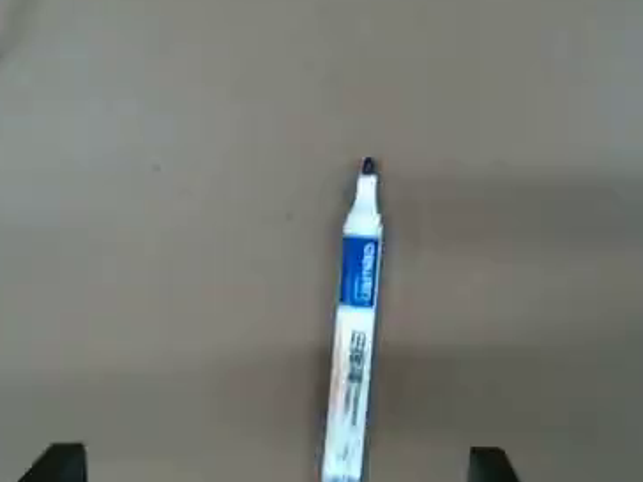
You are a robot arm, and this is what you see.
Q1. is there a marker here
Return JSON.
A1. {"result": true}

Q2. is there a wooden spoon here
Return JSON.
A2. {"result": false}

